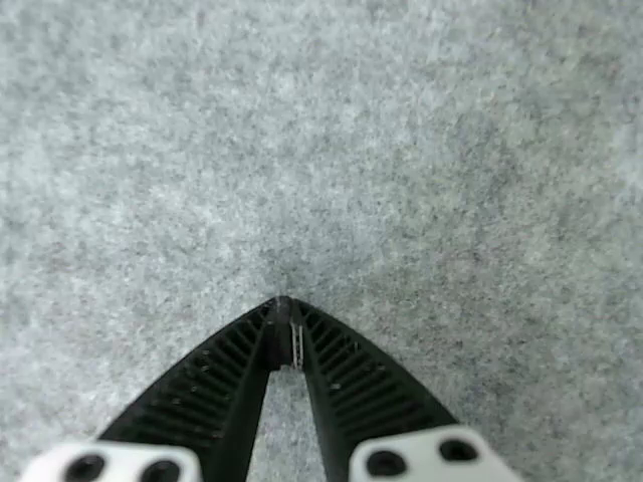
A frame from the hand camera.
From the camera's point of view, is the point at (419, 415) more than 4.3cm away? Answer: yes
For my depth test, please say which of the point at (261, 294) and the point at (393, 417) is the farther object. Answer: The point at (261, 294), by depth.
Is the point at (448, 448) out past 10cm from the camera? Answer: no
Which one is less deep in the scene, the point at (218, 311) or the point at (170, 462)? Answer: That's the point at (170, 462).
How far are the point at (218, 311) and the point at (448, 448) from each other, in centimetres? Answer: Just about 9.4cm.
